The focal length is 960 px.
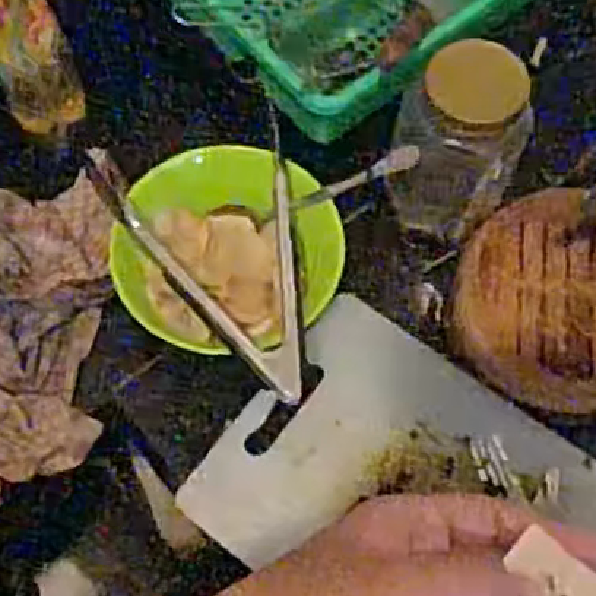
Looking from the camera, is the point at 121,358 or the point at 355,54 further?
the point at 355,54

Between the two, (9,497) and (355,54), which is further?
(355,54)

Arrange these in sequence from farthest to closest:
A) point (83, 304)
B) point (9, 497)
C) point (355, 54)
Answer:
point (355, 54) → point (83, 304) → point (9, 497)

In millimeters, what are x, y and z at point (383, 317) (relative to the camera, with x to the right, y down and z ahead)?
(60, 14, 678)

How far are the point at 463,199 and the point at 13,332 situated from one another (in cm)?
32.3

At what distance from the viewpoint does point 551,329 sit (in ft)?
2.18

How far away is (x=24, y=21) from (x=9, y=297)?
0.19 metres

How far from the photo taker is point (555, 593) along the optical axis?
14.62 inches

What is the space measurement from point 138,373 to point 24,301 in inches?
3.76

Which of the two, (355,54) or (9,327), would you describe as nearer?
(9,327)

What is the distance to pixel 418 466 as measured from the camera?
2.070 ft

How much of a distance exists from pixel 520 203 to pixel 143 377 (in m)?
0.28

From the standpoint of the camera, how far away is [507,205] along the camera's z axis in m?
0.67

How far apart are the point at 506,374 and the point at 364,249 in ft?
0.42

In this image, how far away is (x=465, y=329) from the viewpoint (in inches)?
26.36

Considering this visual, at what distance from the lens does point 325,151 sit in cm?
67.8

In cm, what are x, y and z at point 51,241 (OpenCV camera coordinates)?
(-17.7, -4.0, 67.8)

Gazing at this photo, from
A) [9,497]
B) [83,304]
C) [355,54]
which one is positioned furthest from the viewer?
[355,54]

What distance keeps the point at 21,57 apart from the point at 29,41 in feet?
0.04

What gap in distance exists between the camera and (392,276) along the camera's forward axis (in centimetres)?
67.7

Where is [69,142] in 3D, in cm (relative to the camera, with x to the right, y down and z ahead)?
(-17.0, -11.6, 69.9)

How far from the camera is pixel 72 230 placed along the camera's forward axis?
0.69m

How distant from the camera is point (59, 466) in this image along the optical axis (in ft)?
2.04
